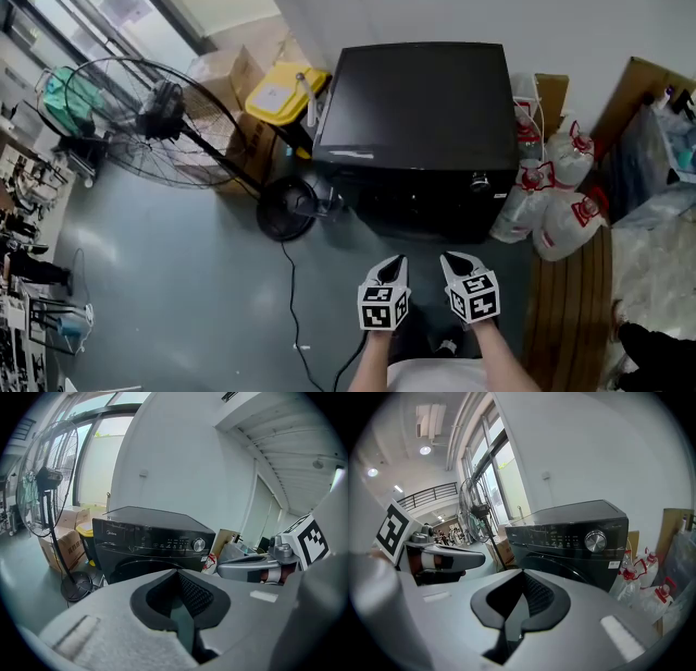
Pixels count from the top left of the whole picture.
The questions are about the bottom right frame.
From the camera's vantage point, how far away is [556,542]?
286 millimetres

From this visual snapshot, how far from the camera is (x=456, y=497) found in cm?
291.2

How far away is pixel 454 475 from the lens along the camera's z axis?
257.7 centimetres

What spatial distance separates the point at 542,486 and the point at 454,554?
3.639 ft

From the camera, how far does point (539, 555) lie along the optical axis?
0.38 metres

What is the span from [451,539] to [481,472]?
356.1 cm

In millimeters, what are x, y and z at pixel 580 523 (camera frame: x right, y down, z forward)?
(170, -19, 213)

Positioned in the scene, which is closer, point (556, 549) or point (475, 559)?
point (475, 559)

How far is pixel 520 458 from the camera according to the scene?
98.7 centimetres

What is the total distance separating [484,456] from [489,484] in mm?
783

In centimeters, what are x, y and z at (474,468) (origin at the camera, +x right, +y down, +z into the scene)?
(-168.1, -212.8, 219.0)

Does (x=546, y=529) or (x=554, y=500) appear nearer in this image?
(x=546, y=529)

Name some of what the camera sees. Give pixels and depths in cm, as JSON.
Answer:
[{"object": "silver dial", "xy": [596, 541], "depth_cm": 18.4}]

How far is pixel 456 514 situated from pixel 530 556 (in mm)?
4917

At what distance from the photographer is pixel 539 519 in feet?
1.35

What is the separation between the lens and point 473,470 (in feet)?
7.12

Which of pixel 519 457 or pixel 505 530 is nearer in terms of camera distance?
pixel 505 530

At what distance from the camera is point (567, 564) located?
28.4 centimetres
